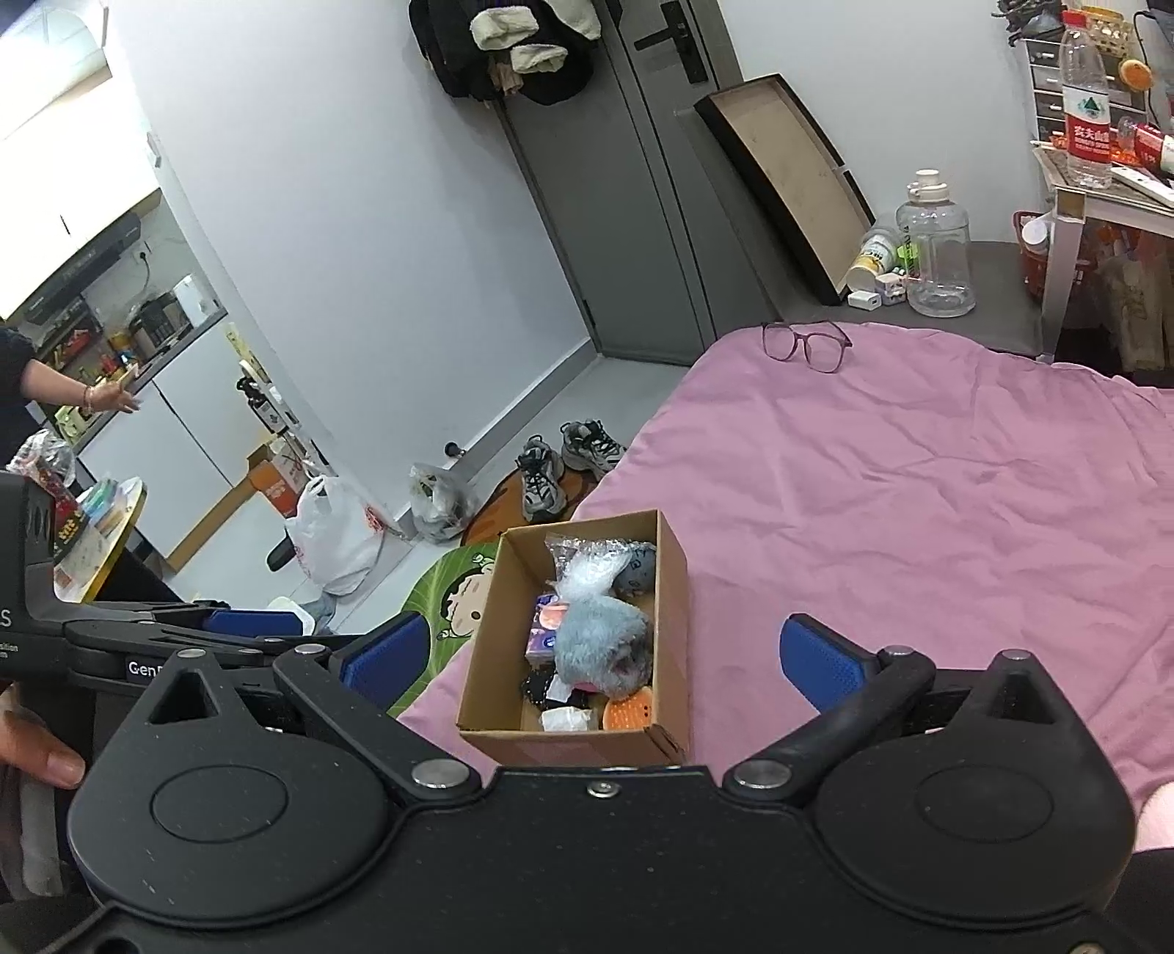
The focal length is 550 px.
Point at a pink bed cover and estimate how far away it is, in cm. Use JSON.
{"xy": [952, 498], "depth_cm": 46.6}
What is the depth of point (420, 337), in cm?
144.2
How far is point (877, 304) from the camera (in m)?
0.808
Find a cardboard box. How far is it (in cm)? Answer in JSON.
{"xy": [507, 617], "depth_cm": 49.0}
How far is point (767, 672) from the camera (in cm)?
42.6
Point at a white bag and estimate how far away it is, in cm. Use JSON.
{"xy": [336, 534], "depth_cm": 141.0}
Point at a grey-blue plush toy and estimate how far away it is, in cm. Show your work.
Location: (605, 643)
Endpoints: (593, 685), (622, 601)
Apparent size = √((622 - 593)² + (685 - 601)²) = 89 px
True size ≈ 6.9 cm
Depth = focal length × true size / apparent size = 550 × 6.9 / 89 = 42.6 cm
